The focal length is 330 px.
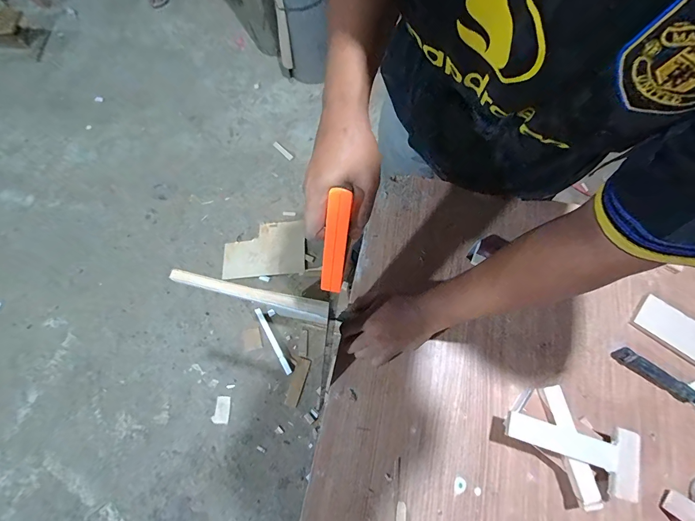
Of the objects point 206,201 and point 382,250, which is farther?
point 206,201

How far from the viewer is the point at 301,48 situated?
149.5 cm

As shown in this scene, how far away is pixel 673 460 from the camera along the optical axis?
45.4 cm

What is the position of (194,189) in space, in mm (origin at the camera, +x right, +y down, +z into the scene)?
(-659, -306, 1442)

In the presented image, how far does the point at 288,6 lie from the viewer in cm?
130.8

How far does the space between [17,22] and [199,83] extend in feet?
3.296

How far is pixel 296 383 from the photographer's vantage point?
1.185 meters

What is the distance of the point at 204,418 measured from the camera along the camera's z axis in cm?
116.0

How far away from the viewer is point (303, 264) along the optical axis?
1317 mm

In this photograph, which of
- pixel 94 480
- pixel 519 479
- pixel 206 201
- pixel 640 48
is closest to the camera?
pixel 640 48

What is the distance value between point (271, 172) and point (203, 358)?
2.624 ft

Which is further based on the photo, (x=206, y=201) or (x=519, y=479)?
(x=206, y=201)

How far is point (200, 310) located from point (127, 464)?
539mm

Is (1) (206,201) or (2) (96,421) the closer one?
(2) (96,421)

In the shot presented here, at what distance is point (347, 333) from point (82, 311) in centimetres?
130.5

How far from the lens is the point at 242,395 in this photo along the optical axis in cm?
118.0

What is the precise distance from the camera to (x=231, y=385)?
1192 mm

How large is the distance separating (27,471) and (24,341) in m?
0.449

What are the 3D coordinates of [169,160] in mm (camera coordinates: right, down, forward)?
(-795, -444, 1490)

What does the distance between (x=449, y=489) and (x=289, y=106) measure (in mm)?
1562

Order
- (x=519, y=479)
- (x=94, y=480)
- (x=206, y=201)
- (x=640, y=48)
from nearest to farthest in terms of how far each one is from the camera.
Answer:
(x=640, y=48) → (x=519, y=479) → (x=94, y=480) → (x=206, y=201)

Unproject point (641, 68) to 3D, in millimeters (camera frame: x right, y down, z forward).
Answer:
(163, -107, 186)

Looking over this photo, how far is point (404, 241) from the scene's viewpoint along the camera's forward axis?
1.873 feet
